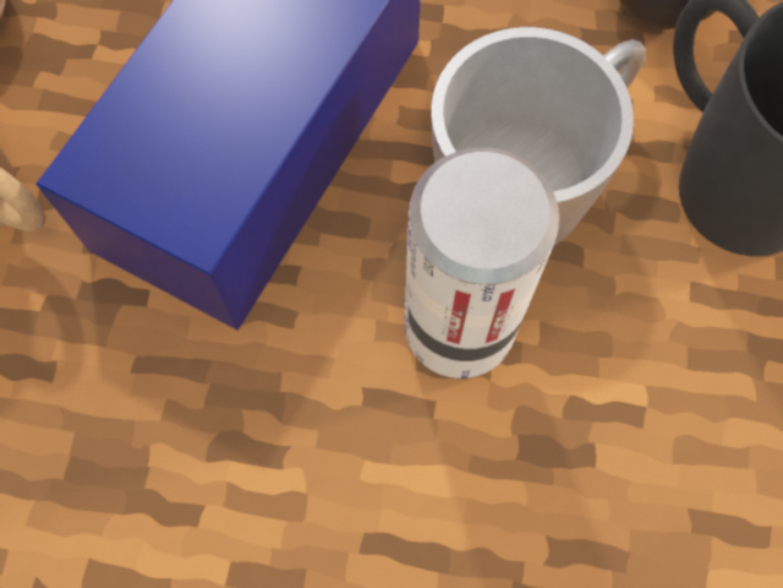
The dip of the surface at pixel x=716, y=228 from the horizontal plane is 83 deg.
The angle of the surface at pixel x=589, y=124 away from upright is 5 deg.
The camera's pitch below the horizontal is 70 deg.
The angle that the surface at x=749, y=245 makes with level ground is 83 deg.
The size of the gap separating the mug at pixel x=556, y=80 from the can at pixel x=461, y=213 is 1.0 centimeters.
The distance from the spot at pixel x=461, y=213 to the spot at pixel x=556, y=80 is 15.1 centimeters.
